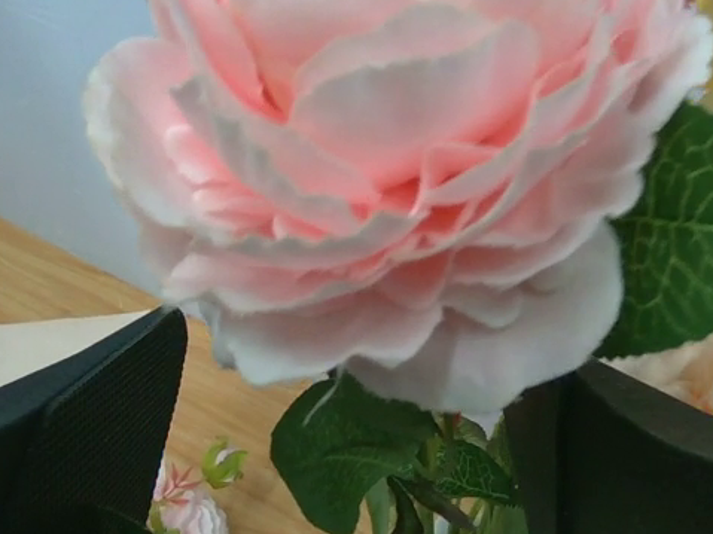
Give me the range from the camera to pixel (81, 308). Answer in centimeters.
57.2
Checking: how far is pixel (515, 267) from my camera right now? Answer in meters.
0.071
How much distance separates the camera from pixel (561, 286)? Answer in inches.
2.9
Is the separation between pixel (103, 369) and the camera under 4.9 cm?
No
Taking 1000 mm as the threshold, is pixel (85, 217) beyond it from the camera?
No
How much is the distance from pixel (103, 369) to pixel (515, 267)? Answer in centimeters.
6.8
